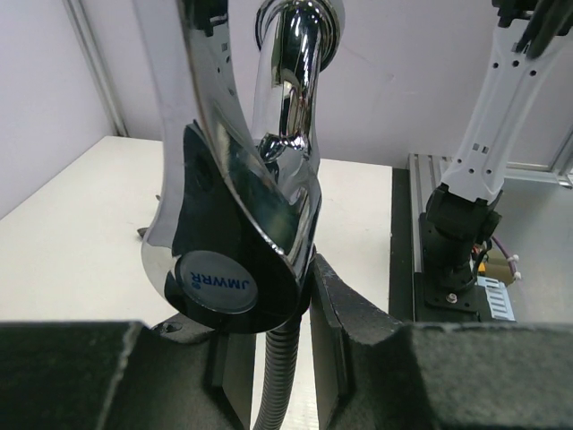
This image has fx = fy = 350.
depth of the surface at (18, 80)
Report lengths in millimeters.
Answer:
Around 639 millimeters.
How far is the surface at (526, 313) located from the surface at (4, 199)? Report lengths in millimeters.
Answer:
I'd say 891 millimeters.
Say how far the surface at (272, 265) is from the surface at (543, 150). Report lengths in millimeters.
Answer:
It comes to 839 millimeters.
